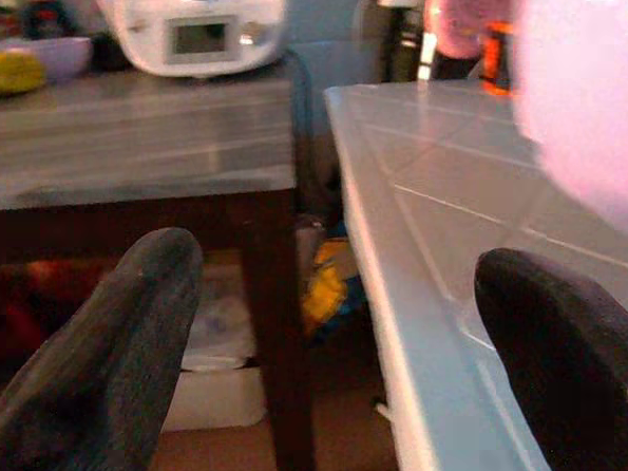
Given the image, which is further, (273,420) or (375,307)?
(273,420)

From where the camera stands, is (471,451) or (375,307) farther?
(375,307)

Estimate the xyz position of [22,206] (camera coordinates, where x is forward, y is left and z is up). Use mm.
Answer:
(384, 263, 26)

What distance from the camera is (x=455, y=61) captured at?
65.4cm

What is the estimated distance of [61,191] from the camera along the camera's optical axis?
37.7cm

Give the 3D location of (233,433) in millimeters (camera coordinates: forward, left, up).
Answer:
(927, 173, -428)

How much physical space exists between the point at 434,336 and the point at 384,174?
19.2cm

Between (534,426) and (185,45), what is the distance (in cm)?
73.6

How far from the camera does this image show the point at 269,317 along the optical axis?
494mm

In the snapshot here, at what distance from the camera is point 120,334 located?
6.3 cm

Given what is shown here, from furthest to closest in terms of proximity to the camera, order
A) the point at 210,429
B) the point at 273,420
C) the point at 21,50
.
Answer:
the point at 210,429 > the point at 21,50 > the point at 273,420

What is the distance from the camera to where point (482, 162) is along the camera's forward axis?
1.209 ft

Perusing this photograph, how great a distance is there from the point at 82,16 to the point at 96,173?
673 millimetres

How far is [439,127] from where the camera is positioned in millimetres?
463

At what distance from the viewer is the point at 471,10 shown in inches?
22.58

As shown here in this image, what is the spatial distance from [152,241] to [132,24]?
746 millimetres

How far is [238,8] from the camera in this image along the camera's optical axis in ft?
2.245

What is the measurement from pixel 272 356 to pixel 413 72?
0.528 m

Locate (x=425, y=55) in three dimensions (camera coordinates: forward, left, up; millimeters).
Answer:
(657, -174, 279)

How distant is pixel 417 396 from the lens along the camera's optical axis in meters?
0.167

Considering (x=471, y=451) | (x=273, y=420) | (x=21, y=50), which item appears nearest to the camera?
(x=471, y=451)

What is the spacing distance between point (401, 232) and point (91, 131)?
0.415 m
